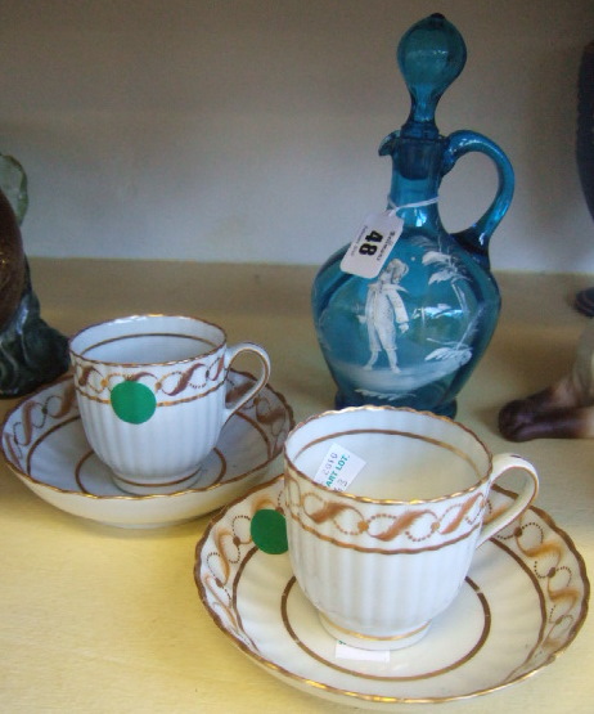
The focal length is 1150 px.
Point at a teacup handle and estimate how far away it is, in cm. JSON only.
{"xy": [518, 501], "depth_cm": 42.8}
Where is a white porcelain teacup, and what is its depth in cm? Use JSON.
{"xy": [390, 517], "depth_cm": 38.8}
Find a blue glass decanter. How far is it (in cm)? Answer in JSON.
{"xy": [417, 265], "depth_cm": 53.9}
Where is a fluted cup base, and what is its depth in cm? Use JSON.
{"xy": [372, 640], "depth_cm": 41.9}
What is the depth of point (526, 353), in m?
0.69
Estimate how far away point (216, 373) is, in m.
0.50
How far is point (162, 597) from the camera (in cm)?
45.1
